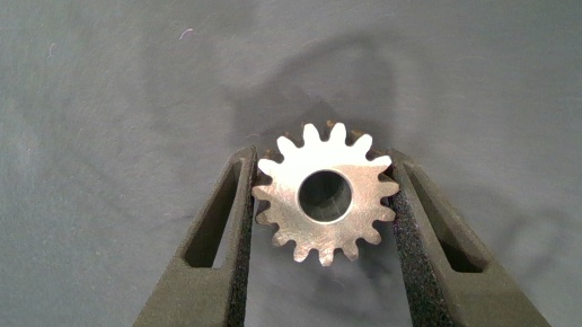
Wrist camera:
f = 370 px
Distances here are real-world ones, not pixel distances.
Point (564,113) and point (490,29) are 4.5 centimeters apart.
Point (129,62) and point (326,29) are 7.4 centimeters apart.
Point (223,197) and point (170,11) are 7.6 centimeters apart.
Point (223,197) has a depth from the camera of 10.1 centimeters.
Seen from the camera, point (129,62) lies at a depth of 13.6 centimeters.
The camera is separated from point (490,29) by 13.6 centimeters.
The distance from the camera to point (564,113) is 14.2 centimeters.
